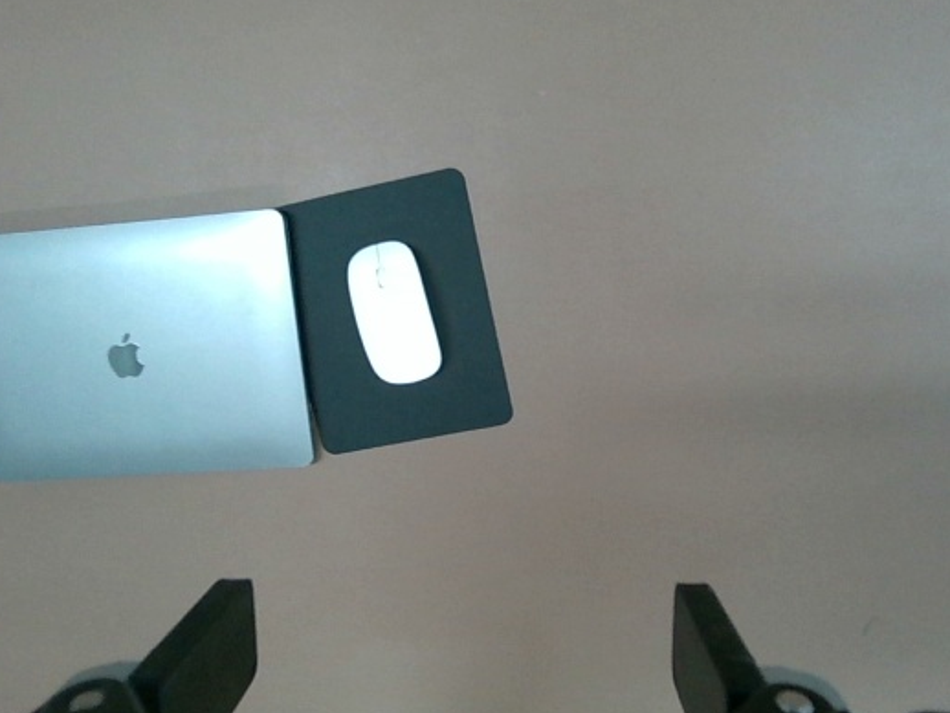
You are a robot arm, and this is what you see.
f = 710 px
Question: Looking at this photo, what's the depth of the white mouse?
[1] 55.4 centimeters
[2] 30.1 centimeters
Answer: 1

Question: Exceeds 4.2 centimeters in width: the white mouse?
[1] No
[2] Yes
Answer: 2

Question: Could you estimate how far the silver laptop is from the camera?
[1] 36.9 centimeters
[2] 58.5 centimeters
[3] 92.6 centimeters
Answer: 2

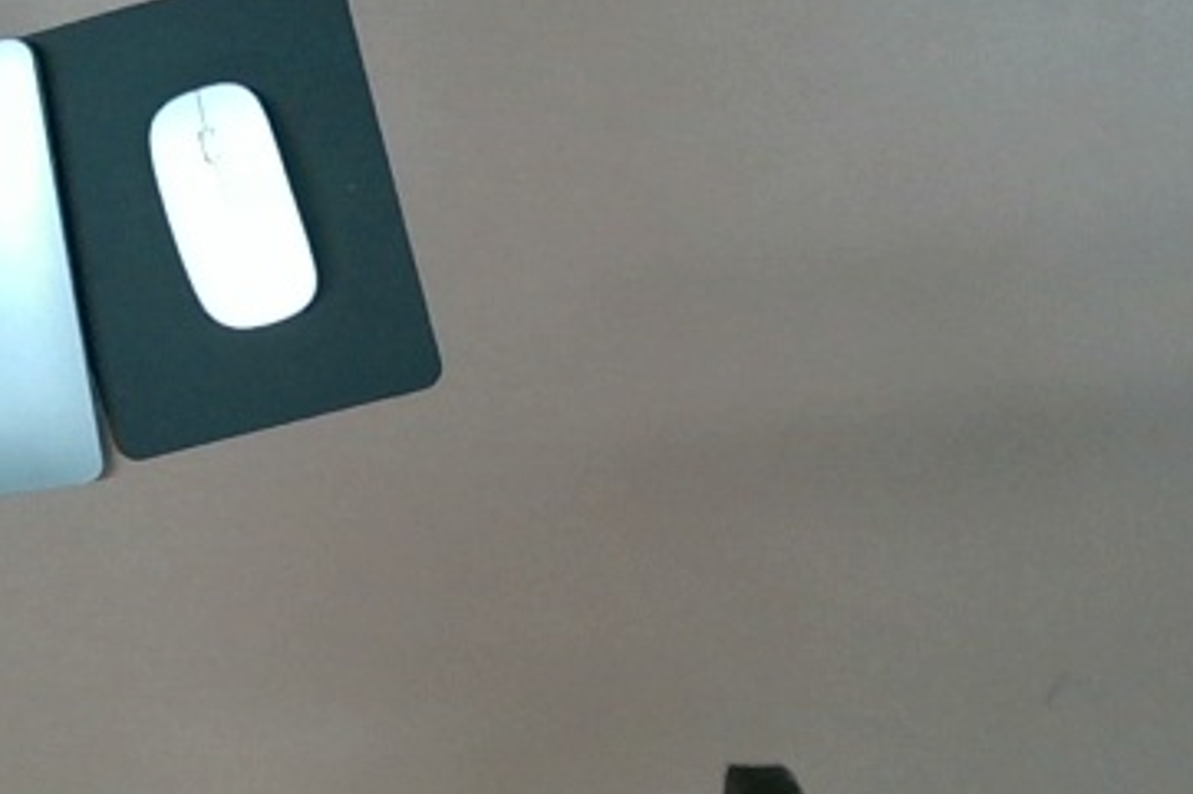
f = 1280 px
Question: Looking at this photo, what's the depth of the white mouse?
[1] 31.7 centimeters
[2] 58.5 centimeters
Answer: 2

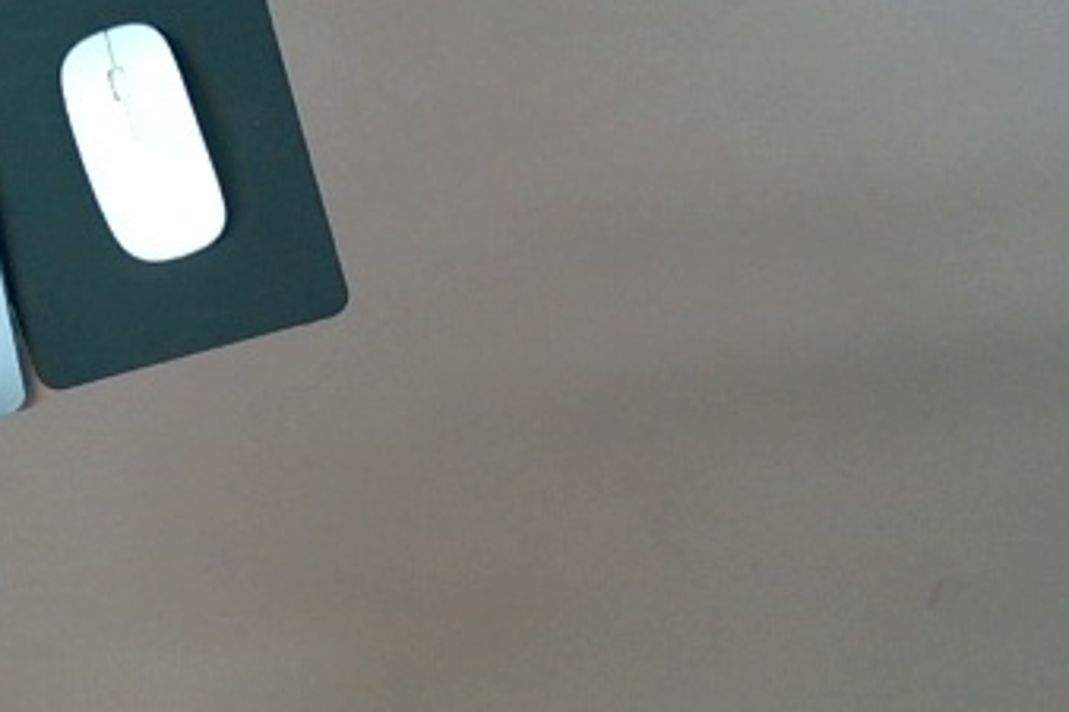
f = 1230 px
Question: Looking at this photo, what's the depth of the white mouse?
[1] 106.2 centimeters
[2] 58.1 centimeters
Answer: 2

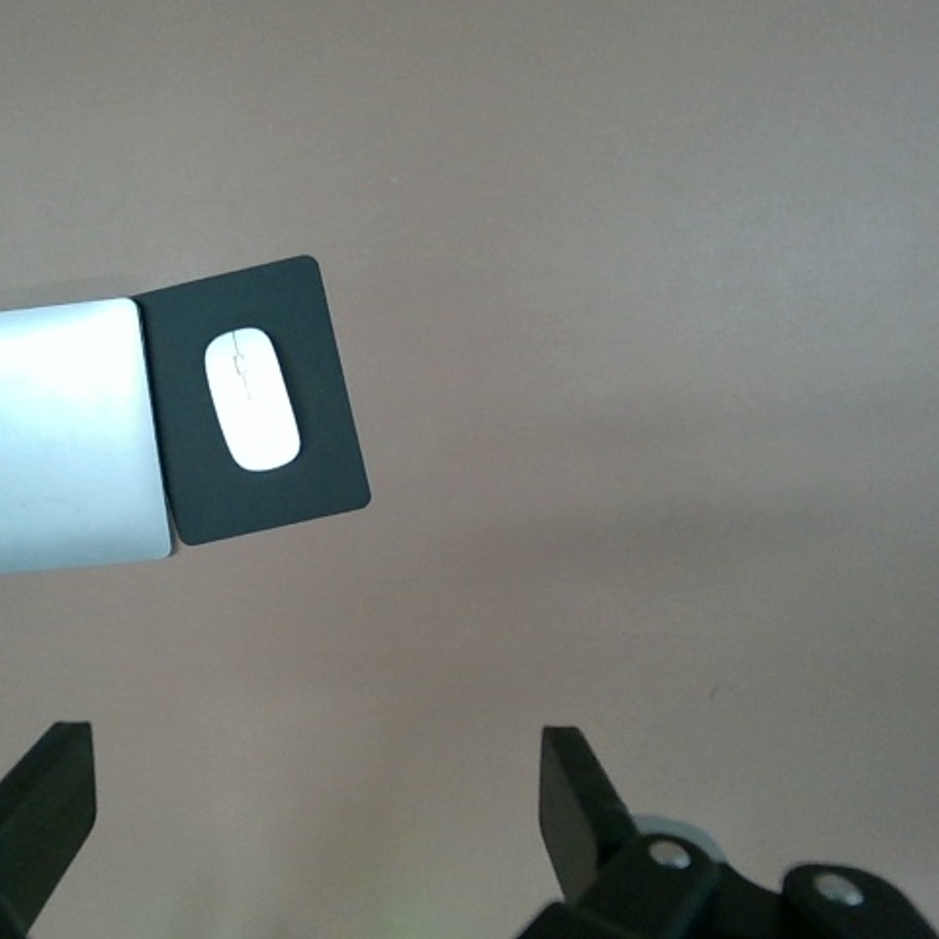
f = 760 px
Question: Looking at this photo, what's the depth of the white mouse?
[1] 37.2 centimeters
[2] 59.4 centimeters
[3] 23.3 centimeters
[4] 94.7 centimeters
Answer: 2

